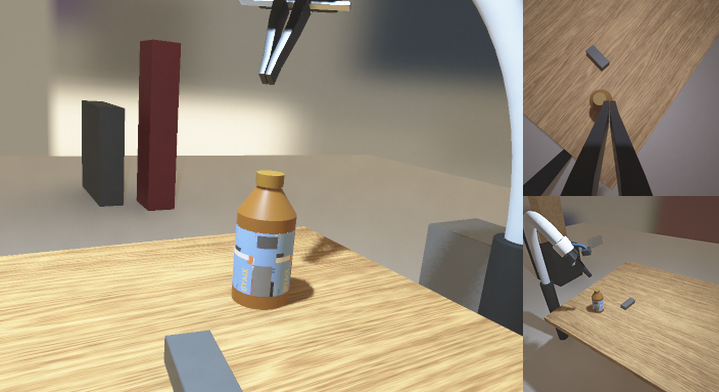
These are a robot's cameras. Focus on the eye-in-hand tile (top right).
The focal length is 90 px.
**Question:** How far off is the block located at [598, 57] from whoever took this picture? No need to be exact. Answer in a sentence.
**Answer:** The image puts the block located at [598, 57] at a depth of 335 millimetres.

**Question:** Tell me the distance between the camera and pixel [573, 98]. No need to be exact. Answer in a sentence.
**Answer:** The range from the camera to pixel [573, 98] is 325 millimetres.

**Question:** Tell me the distance between the camera and pixel [651, 52]. No need to be exact. Answer in a sentence.
**Answer:** The distance from the camera to pixel [651, 52] comes out to 400 millimetres.

**Question:** From where this photo was taken, how far away is the bottle located at [599, 99]? No need to be exact. Answer in a sentence.
**Answer:** Relative to the camera, the bottle located at [599, 99] sits at a depth of 201 millimetres.

**Question:** For the log: distance between the bottle located at [599, 99] and the block located at [598, 57]? No need to be exact. Answer in a sentence.
**Answer:** The distance of the bottle located at [599, 99] from the block located at [598, 57] is about 213 millimetres.

**Question:** distance from camera to pixel [587, 0]? No need to be exact. Answer in a sentence.
**Answer:** Pixel [587, 0] lies at roughly 388 millimetres from the camera.

